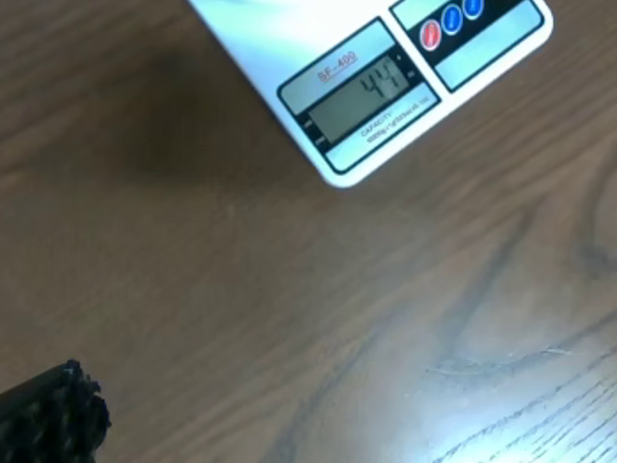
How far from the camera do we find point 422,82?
0.29 m

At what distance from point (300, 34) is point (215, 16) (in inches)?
1.76

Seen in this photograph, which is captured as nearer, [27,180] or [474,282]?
[474,282]

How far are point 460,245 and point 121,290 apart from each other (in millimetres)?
178

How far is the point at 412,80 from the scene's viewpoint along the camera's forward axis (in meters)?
0.29

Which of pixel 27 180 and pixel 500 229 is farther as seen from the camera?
pixel 27 180

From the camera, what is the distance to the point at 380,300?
301 millimetres

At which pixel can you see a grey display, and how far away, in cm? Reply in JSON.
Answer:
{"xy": [371, 86], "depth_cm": 29.2}

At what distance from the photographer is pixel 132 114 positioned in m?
0.32

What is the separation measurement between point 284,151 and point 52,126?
0.409 ft

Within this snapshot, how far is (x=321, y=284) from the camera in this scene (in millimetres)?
304

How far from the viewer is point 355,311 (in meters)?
0.30

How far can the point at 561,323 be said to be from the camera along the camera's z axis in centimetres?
29.2

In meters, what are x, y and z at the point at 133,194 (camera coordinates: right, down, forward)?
(-0.091, -0.020, 0.316)

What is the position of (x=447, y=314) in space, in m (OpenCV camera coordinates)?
(0.073, 0.044, 0.297)

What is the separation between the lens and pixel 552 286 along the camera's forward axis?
0.963 feet

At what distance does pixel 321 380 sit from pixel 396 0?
200 mm
